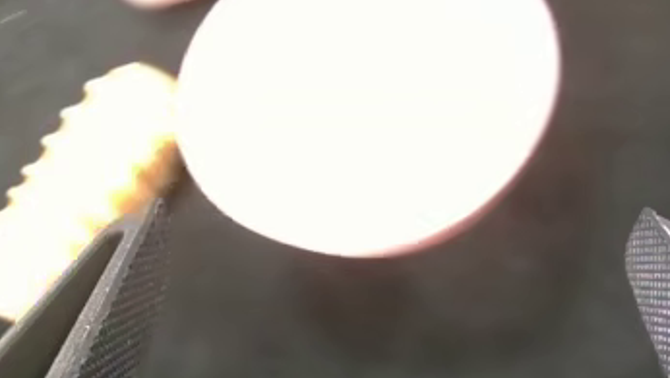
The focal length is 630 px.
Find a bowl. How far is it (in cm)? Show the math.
Position in the image: (366, 88)
Edges: (179, 90), (558, 90)
Apparent size = 558 - 179 = 379 px
True size ≈ 15.8 cm
Distance = focal length * true size / apparent size = 630 * 15.8 / 379 = 26.3 cm
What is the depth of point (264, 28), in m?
0.283
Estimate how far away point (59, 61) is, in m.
0.394
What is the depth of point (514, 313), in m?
0.278
